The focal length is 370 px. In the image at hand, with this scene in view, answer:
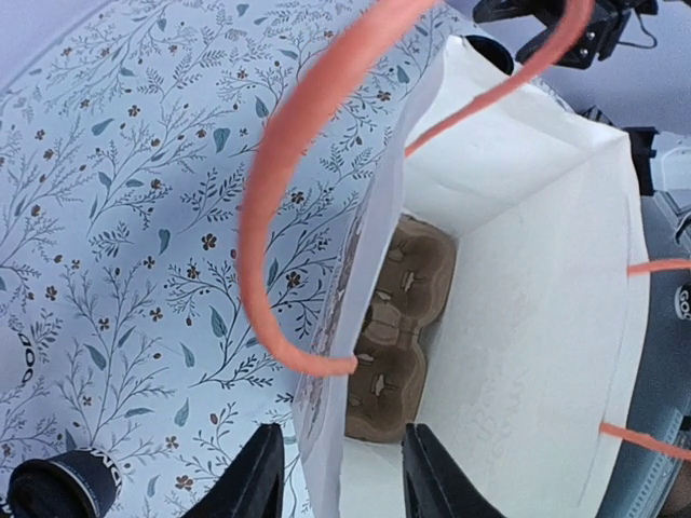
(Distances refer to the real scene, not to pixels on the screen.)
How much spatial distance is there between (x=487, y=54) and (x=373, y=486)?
22.64 inches

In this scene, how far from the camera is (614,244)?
14.6cm

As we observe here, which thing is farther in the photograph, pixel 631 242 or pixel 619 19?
pixel 619 19

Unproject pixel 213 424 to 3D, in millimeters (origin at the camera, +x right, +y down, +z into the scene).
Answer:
(-128, 170, 324)

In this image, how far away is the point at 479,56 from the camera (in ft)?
0.455

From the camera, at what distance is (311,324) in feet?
1.192

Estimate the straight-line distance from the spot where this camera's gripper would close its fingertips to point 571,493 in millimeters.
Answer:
118

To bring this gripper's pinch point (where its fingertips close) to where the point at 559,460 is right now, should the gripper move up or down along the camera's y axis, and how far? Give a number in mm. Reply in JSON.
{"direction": "down", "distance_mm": 46}

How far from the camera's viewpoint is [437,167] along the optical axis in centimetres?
25.5

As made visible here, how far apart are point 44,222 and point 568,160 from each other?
1.648 feet

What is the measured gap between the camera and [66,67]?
0.373 metres

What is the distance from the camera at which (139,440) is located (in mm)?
305

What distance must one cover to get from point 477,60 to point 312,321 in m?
0.285

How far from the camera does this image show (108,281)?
1.097 feet

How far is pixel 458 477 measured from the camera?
65 millimetres

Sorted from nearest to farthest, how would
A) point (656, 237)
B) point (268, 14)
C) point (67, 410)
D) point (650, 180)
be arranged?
1. point (67, 410)
2. point (650, 180)
3. point (268, 14)
4. point (656, 237)

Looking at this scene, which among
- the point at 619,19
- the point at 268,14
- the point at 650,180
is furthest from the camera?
the point at 268,14

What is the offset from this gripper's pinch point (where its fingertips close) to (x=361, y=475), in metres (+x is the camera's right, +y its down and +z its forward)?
(0.019, 0.179, 0.243)

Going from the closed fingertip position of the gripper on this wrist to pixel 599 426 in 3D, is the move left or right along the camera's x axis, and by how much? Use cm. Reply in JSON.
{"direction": "right", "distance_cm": 11.1}

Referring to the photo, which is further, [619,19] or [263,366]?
[263,366]

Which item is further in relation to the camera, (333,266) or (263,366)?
(333,266)

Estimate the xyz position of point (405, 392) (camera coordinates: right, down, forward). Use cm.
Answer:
(5.9, 12.9, 32.4)

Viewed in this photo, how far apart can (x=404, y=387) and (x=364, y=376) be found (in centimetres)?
4.7

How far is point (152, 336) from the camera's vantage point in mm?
332

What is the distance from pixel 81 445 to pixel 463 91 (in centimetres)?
46.2

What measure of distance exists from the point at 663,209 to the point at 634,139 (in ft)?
1.008

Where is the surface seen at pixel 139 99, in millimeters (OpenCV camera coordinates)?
(-251, -191, 382)
